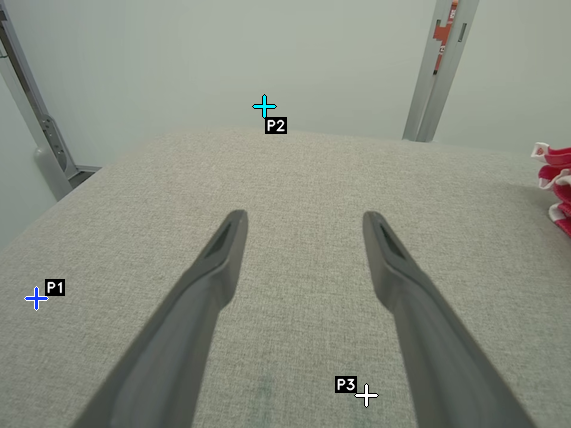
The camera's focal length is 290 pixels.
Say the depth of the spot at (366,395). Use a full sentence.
From where the picture was taken, the spot at (366,395) is about 16 cm away.

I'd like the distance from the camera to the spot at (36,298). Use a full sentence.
The depth of the spot at (36,298) is 21 cm.

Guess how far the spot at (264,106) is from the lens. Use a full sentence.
The depth at the spot at (264,106) is 72 cm.

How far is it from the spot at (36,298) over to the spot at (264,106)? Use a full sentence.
The segment joining the spot at (36,298) and the spot at (264,106) has a length of 62 cm.

